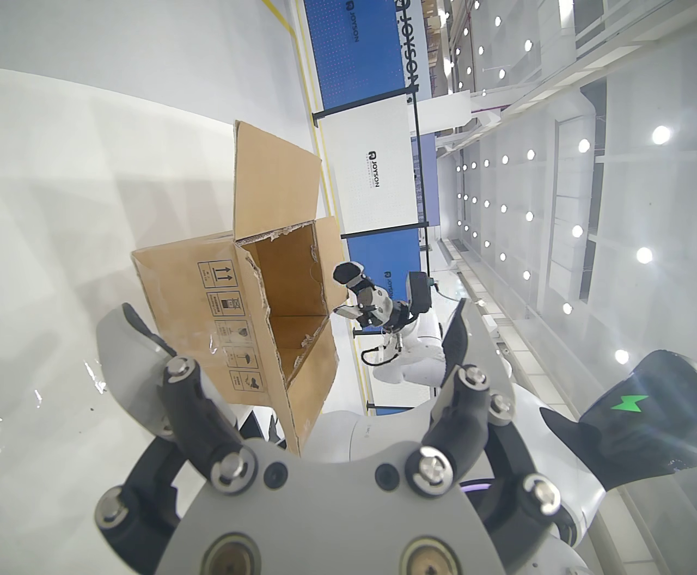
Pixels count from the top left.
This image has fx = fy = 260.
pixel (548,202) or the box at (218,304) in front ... the box at (218,304)
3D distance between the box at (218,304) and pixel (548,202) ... 6.7 m
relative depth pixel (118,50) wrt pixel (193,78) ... -0.4 m
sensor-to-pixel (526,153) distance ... 5.4 m
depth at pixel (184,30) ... 1.2 m
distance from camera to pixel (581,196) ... 4.3 m
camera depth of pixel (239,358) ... 0.3 m
